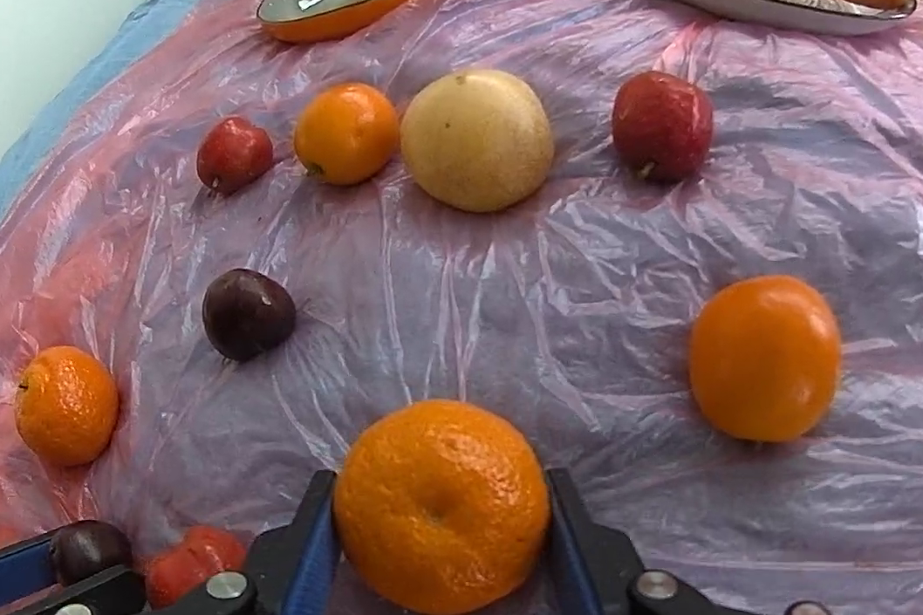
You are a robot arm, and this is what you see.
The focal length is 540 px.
1. Which way, closer to the camera or farther from it, must the smooth round orange at pixel (443, 512) be carried to arrive at the pale yellow round fruit at pixel (477, 134)?
farther
2. In image coordinates, must the smooth round orange at pixel (443, 512) move up or down to reach the pale yellow round fruit at pixel (477, 134)?
up
3. Is the width of the smooth round orange at pixel (443, 512) shorter than 9cm?
yes
